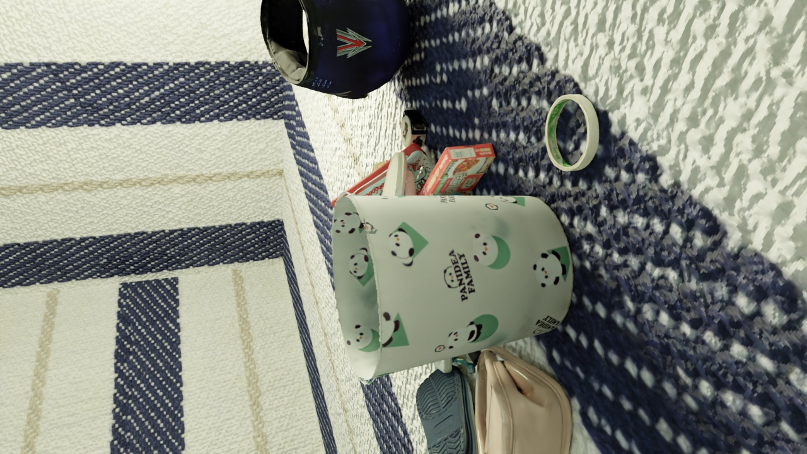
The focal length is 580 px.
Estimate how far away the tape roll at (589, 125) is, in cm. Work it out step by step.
Edges: (571, 94), (571, 171)
True size ~ 8.7 cm
Apparent size = 171 - 94 = 77 px
Distance = focal length * true size / apparent size = 580 * 8.7 / 77 = 65.5 cm
